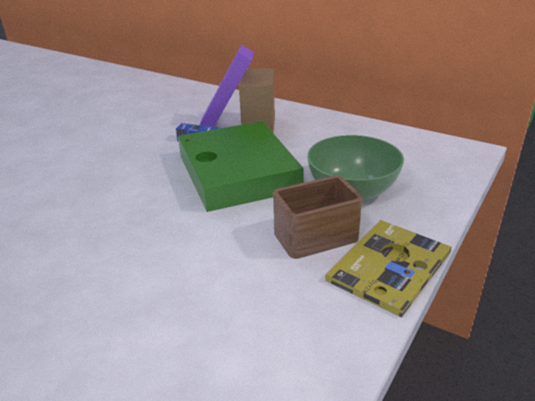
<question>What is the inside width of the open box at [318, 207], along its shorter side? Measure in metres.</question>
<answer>0.059</answer>
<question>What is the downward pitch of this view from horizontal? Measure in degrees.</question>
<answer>33</answer>
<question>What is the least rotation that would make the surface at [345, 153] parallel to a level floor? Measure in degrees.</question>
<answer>64</answer>
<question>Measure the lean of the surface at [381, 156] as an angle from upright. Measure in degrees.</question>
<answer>22</answer>
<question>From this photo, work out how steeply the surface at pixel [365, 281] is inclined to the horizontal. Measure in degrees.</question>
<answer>0</answer>
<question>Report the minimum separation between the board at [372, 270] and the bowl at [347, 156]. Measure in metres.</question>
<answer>0.043</answer>
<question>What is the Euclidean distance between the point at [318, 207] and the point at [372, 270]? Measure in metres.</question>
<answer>0.135</answer>
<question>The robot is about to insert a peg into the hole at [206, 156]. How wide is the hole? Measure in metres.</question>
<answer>0.036</answer>
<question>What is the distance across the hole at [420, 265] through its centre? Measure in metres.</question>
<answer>0.019</answer>
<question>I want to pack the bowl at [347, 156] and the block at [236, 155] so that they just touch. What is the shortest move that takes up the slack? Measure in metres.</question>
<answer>0.008</answer>
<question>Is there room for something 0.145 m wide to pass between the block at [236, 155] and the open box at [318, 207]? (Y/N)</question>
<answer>N.</answer>
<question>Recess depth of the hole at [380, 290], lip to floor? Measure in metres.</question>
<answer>0.005</answer>
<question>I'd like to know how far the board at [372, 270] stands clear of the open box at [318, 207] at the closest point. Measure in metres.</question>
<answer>0.007</answer>
